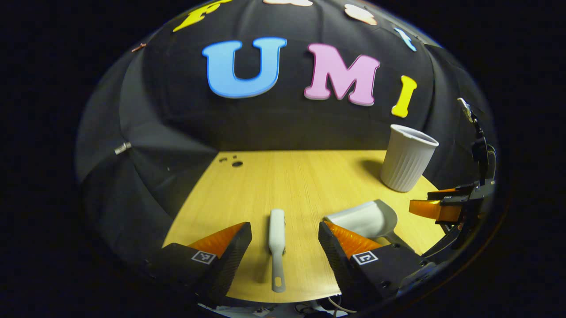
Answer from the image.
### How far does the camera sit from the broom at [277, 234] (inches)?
10.0 in

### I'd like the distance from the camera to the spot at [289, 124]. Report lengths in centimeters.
59.5 cm

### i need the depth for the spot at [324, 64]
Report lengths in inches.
15.2 in

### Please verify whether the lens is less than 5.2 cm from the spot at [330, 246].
no

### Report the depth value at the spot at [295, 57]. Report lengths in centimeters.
37.1 cm

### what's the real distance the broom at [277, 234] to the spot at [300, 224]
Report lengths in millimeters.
106 mm

